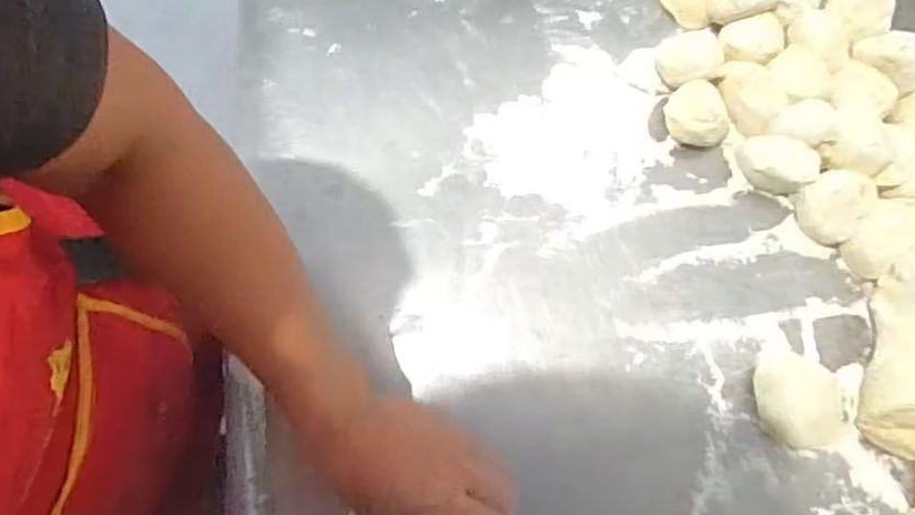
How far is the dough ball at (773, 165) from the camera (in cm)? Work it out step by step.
Edge pixels: (736, 162), (821, 162)
Real size ≈ 6.6 cm
Size in pixels = 821 − 736 = 85 px
Focal length ≈ 660 px
Distance = focal length × real size / size in pixels = 660 × 6.6 / 85 = 51.2 cm
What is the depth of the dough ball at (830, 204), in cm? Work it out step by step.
Edge pixels: (859, 173), (809, 238)
Real size ≈ 6.2 cm
Size in pixels = √((859 − 809)² + (238 − 173)²) = 82 px
Distance = focal length × real size / size in pixels = 660 × 6.2 / 82 = 49.9 cm
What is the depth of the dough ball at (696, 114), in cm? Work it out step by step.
Edge pixels: (698, 79), (698, 148)
Real size ≈ 5.4 cm
Size in pixels = 148 − 79 = 69 px
Distance = focal length × real size / size in pixels = 660 × 5.4 / 69 = 51.7 cm
